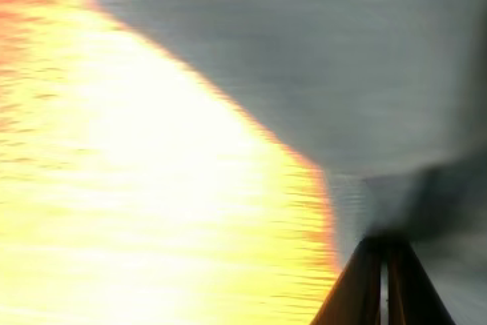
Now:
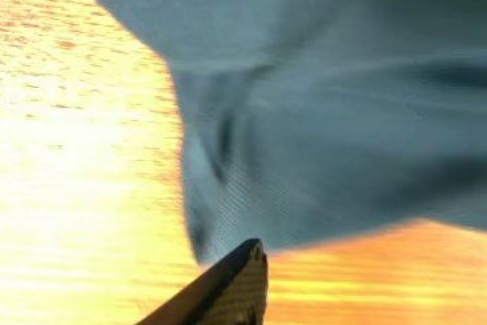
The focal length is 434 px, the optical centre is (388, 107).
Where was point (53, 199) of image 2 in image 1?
[45, 267]
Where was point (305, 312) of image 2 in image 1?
out of view
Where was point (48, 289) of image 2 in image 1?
out of view
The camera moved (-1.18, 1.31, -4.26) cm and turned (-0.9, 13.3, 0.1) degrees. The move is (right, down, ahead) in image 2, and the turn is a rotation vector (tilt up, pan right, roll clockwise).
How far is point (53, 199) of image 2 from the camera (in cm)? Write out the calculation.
Match in image 1: (45, 267)
Lens distortion: too large to triangulate
Depth ≈ 13.4 cm
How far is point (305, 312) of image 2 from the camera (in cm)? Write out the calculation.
Match in image 1: out of view, so can't triangulate
Depth ≈ 18.9 cm
